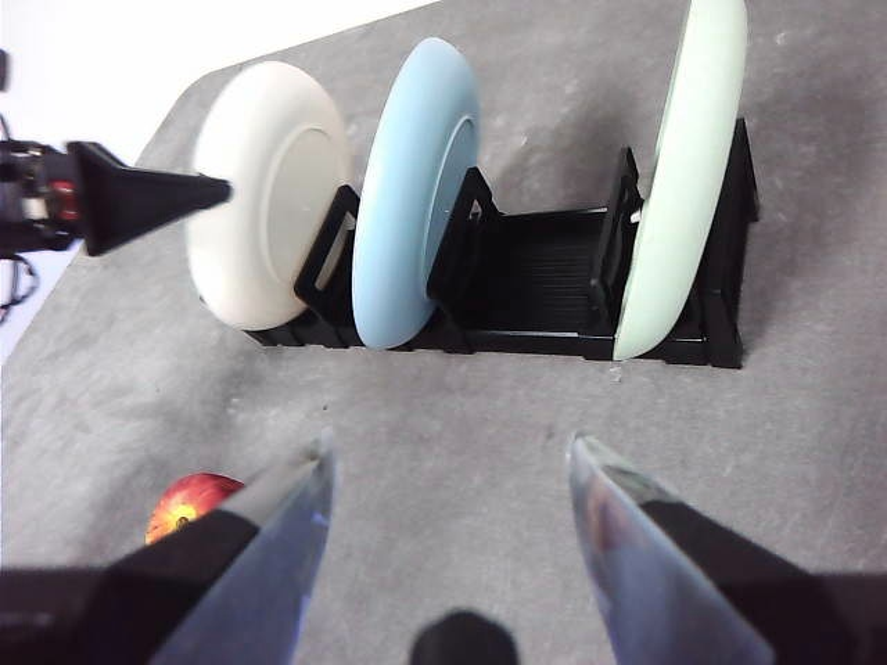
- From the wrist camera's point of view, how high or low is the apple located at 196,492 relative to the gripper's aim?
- 0.175 m down
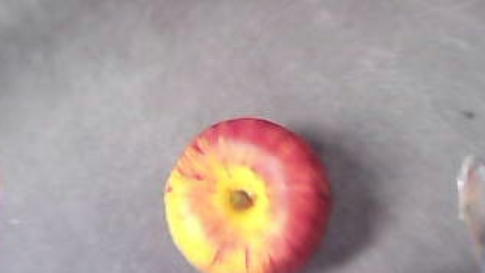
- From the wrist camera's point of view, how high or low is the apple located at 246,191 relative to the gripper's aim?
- 0.081 m down
